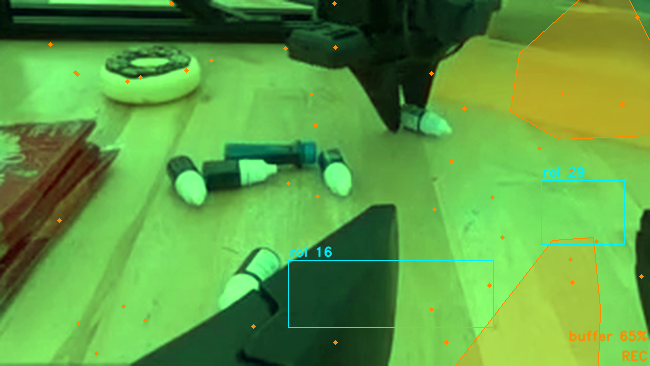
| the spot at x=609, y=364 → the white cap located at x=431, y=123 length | 10.7 in |
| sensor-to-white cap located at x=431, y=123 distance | 21.6 in |
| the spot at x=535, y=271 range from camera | 15.3 in |
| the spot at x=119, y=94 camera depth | 23.7 in |
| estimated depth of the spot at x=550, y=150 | 20.5 in |
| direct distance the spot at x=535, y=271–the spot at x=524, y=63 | 9.0 in |
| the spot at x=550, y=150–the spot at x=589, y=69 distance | 2.9 in |
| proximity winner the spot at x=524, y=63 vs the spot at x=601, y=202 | The spot at x=601, y=202 |
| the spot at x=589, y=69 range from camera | 20.3 in |
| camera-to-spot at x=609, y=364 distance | 12.6 in |
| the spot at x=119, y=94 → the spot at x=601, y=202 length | 15.9 in |
